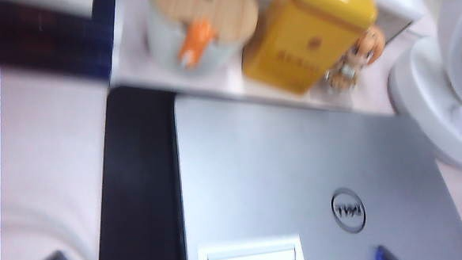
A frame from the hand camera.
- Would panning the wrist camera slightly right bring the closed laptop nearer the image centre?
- Yes
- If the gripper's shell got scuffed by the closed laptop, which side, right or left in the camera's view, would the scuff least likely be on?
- Left
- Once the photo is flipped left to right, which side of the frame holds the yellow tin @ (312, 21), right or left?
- Left
